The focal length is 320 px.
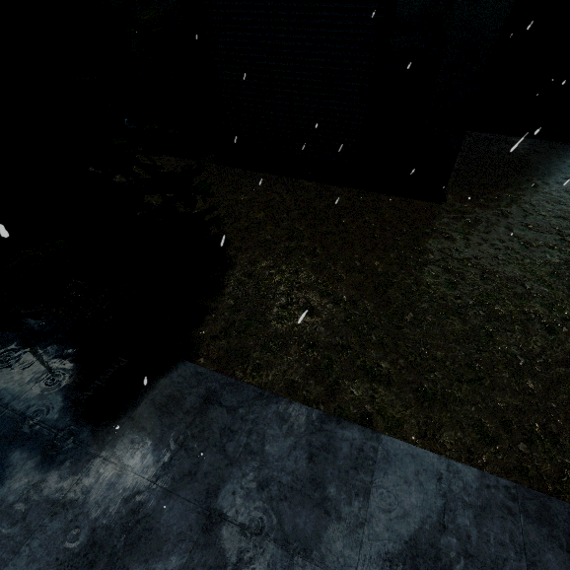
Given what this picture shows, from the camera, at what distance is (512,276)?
5.56 m

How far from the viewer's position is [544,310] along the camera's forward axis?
4891mm

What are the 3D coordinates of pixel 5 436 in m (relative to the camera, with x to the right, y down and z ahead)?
(-2.78, 1.51, 3.16)

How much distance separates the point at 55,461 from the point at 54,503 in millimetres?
389

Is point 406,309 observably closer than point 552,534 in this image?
No

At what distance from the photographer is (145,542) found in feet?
8.22

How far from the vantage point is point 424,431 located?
3.37 meters

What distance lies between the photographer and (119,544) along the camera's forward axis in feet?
8.19

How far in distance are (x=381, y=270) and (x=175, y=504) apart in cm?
451

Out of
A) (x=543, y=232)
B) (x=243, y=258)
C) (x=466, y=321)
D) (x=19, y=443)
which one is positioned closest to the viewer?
(x=19, y=443)

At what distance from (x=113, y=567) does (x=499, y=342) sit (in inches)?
195

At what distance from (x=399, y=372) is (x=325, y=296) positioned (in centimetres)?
165

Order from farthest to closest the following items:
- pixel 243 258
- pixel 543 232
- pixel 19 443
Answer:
pixel 543 232 > pixel 243 258 > pixel 19 443

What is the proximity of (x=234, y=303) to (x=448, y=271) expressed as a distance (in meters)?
3.84

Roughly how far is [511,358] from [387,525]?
287 centimetres

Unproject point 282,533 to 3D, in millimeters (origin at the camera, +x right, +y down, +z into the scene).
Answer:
(-18, 2056, 2558)

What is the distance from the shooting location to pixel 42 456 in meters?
3.01

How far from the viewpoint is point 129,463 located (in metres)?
2.96

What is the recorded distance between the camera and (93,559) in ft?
7.95

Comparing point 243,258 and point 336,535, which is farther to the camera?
point 243,258

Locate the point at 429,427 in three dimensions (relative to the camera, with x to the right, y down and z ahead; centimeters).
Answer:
(160, 158, 341)

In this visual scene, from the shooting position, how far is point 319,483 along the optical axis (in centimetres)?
284
